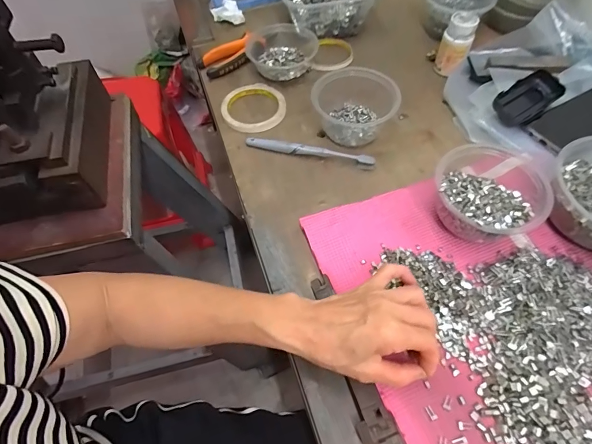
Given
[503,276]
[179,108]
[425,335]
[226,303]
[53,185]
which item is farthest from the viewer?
[179,108]

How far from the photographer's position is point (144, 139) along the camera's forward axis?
2.281ft

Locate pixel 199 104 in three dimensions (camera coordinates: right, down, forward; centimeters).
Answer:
(-40.9, -49.8, 151.8)

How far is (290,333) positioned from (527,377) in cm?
22.1

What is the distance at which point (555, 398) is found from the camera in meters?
0.311

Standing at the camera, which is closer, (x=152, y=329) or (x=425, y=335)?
(x=425, y=335)

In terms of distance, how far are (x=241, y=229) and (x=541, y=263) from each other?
0.825m

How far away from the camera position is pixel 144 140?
0.695 m

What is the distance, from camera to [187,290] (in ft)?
1.135

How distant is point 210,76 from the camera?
23.22 inches

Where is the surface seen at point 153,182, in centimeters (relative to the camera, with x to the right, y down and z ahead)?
(-30.5, -8.6, 77.1)

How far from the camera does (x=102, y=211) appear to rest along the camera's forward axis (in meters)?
0.501

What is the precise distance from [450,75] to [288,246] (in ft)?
1.250

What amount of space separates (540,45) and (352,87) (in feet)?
1.087

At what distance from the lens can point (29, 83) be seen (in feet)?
1.435

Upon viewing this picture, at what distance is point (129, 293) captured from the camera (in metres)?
0.343

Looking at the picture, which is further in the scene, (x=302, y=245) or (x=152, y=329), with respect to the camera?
(x=302, y=245)

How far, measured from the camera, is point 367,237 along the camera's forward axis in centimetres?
41.7

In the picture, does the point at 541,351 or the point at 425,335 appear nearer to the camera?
the point at 425,335

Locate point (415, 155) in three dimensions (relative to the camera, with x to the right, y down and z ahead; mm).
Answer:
(165, -92, 494)

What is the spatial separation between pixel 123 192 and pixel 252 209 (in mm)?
215

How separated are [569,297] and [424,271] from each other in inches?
5.50

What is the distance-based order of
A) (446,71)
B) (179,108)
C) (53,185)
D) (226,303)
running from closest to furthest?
1. (226,303)
2. (53,185)
3. (446,71)
4. (179,108)
